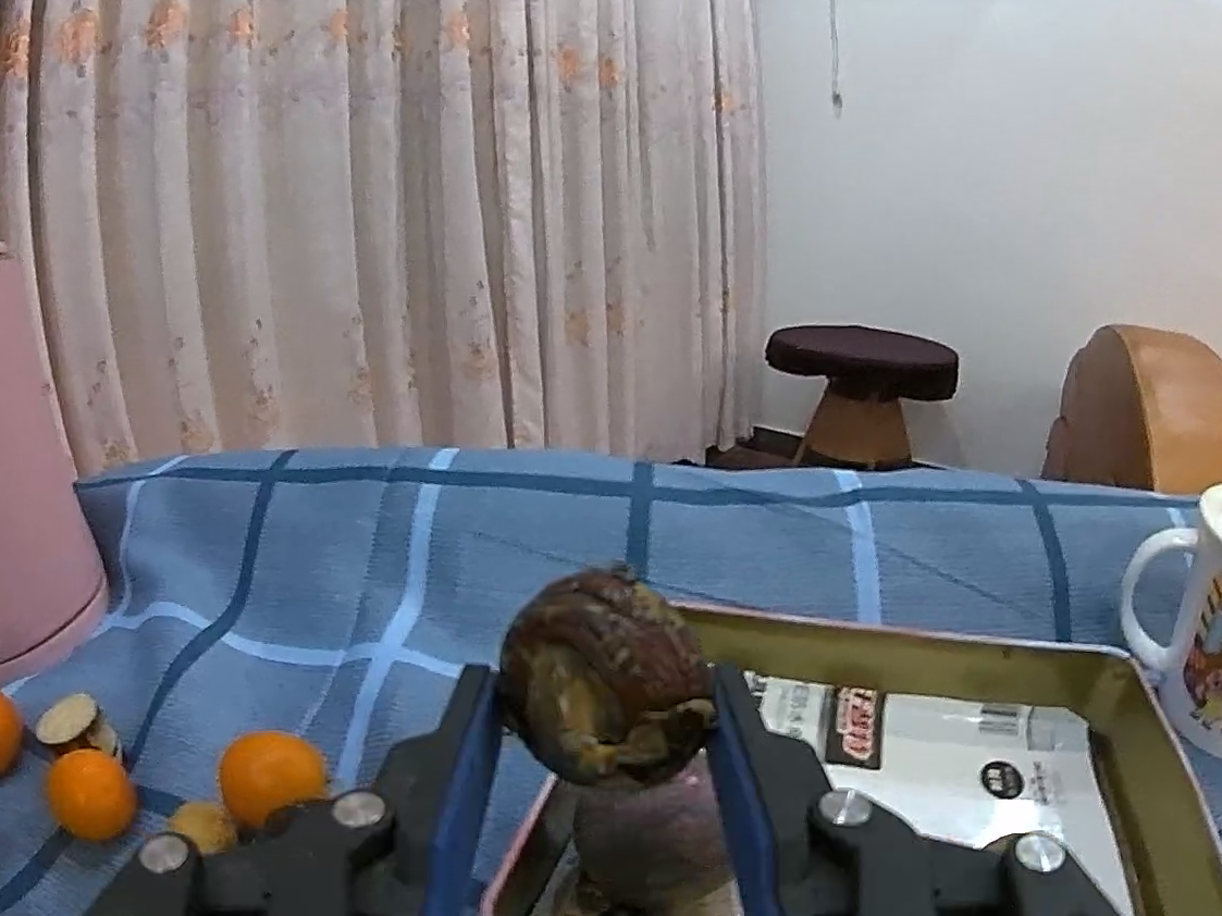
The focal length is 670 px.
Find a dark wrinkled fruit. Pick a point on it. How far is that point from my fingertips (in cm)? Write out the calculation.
Where the fingertips would meet: pixel (600, 699), depth: about 12.9 cm
Dark wrinkled fruit: pixel (606, 682), depth: about 10.1 cm
Ahead = object depth - fingertip depth = 10.1 - 12.9 = -2.8 cm
Right of the fingertips: about 0.1 cm
Down from the fingertips: about -1.1 cm
Straight-line distance = sqrt(ahead^2 + right^2 + down^2) = sqrt((-2.8)^2 + 0.1^2 + (-1.1)^2) = 3.0 cm
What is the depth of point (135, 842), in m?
0.176
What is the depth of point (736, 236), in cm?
218.5
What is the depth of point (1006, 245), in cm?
184.9
